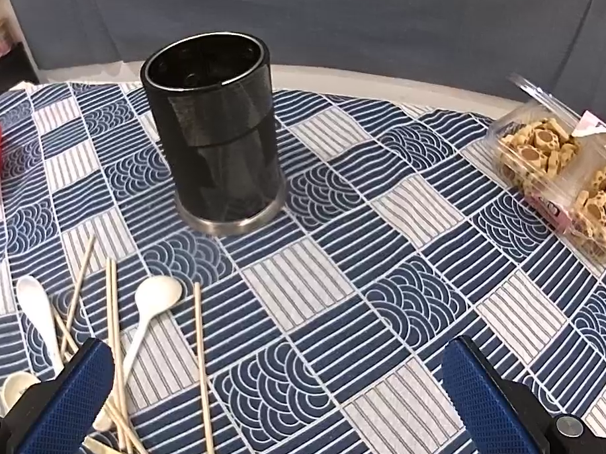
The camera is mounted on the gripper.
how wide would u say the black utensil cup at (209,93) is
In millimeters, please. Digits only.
96
